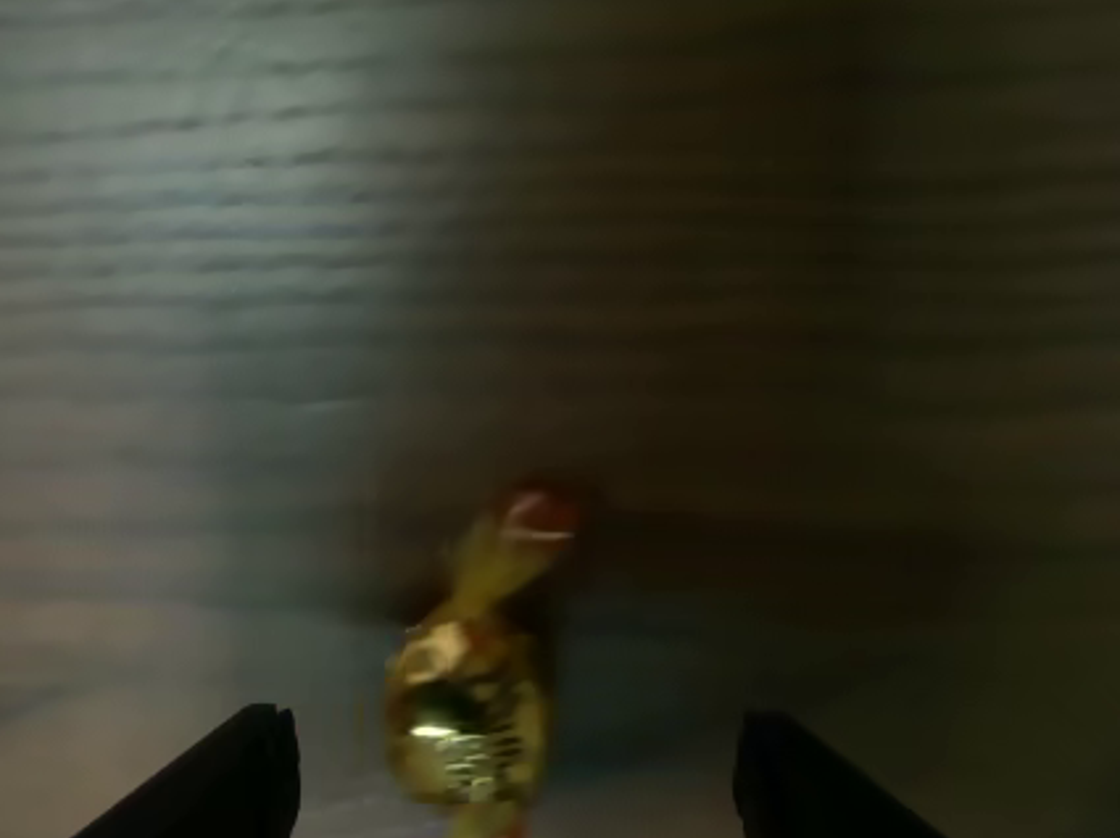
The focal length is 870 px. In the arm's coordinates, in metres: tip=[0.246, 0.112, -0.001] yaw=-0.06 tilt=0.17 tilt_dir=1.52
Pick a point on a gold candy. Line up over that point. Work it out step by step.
Gold candy: at (467, 704)
Spot straight below the gripper: (531, 690)
Offset right in the image ≈ -0.008 m
Offset up in the image ≈ 0.000 m
Image right, in the arm's axes = (cos(yaw), sin(yaw)) = (cos(-0.06), sin(-0.06)) = (0.998, -0.060)
Image up, in the arm's axes = (-sin(yaw), cos(yaw)) = (0.060, 0.998)
Move = offset right × image right + offset up × image up = -0.008 × (0.998, -0.060) + 0.000 × (0.060, 0.998) = (-0.008, 0.000) m
Target = tip + move = (0.246, 0.112) + (-0.008, 0.000) = (0.238, 0.112) m
Length of the move = √((-0.008)² + 0.000²) = 0.008 m
Lined up before moving (within 0.02 m)? 0.008 < 0.02, so yes
